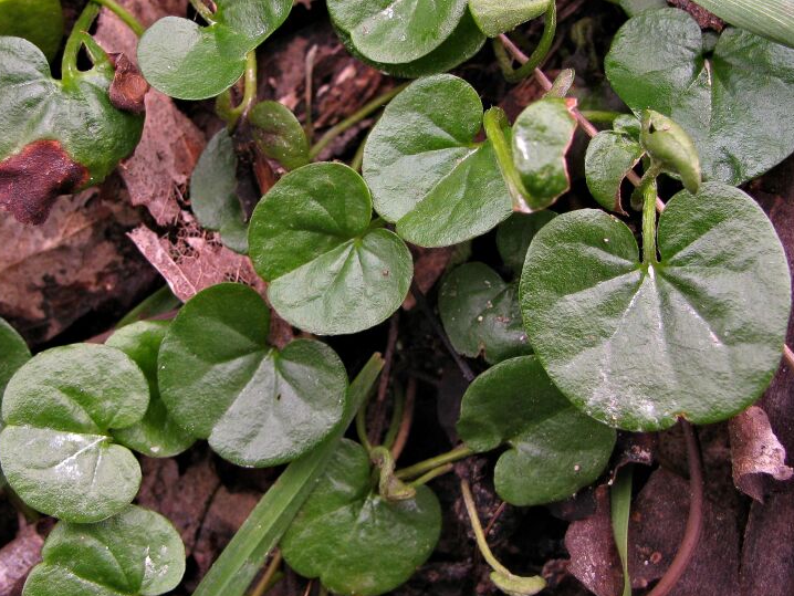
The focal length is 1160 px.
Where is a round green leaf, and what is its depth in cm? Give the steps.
Pixel: (660, 310)
Edges: (526, 327), (790, 291)
Span in the image = √((790 - 526)² + (327 - 291)²) = 266 px
Actual span ≈ 2.1 cm
Depth = focal length × actual span / span in the image = 1160 × 2.1 / 266 = 9.2 cm
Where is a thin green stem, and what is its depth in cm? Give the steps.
Pixel: (353, 121)
Edges: (312, 150), (404, 84)
Span in the image = √((404 - 312)² + (150 - 84)²) = 113 px
Actual span ≈ 1.1 cm
Depth = focal length × actual span / span in the image = 1160 × 1.1 / 113 = 11.3 cm
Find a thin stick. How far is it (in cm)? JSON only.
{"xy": [686, 539], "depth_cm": 10.3}
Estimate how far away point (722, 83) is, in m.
0.102
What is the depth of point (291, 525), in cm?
10.8
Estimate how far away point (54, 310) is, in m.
0.118
